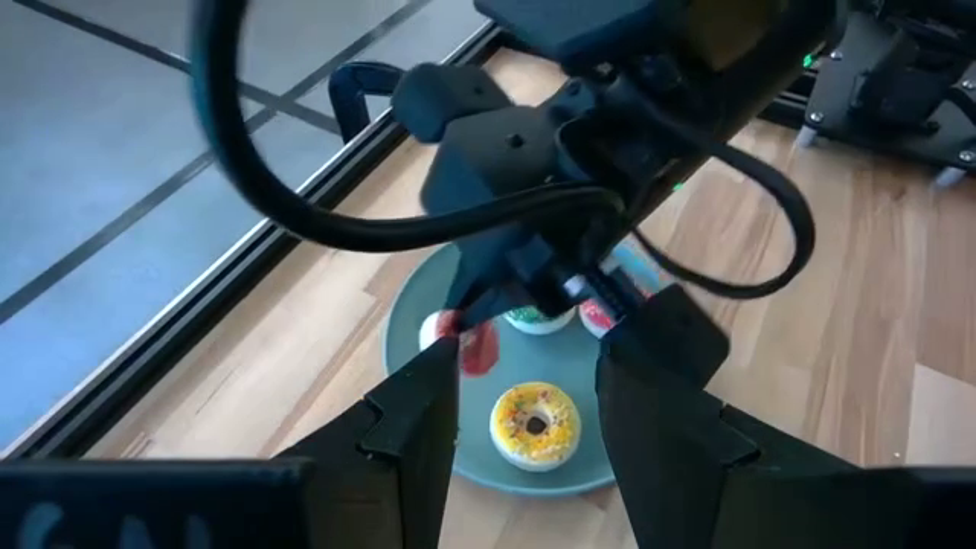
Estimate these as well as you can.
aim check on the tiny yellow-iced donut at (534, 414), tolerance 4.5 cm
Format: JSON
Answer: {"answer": false}
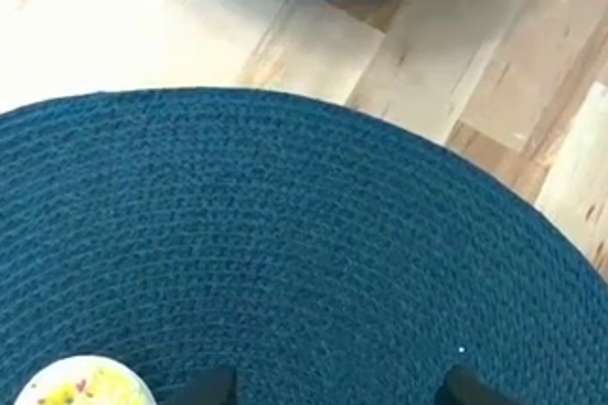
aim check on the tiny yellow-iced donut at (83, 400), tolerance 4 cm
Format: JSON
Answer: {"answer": false}
